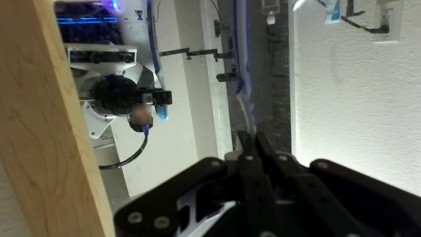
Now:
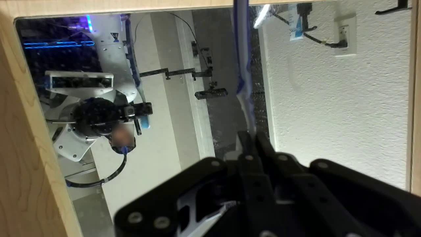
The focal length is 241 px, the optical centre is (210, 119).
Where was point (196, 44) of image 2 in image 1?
[220, 23]
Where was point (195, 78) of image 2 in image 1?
[217, 59]
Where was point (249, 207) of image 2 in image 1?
on the gripper
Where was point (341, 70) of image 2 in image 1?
[378, 58]
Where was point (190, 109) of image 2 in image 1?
[209, 93]
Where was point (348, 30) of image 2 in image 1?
[392, 14]
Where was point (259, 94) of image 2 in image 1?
[286, 78]
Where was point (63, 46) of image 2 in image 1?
[86, 22]
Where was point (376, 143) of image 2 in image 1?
[409, 138]
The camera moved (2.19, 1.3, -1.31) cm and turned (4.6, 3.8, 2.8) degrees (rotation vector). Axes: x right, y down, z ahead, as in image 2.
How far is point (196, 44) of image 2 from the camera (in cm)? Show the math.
Match in image 1: (220, 23)
Lens distortion: small
Without the rotation = (220, 23) rotated by (-4.6, -3.8, -2.8) degrees = (200, 45)
Disparity in x = 200 - 196 = 4 px, too small to triangulate
Estimated depth ~ 208.7 cm
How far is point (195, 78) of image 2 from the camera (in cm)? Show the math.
Match in image 1: (217, 59)
Lens distortion: small
Without the rotation = (217, 59) rotated by (-4.6, -3.8, -2.8) degrees = (199, 79)
Disparity in x = 199 - 195 = 4 px, too small to triangulate
Estimated depth ~ 150.7 cm
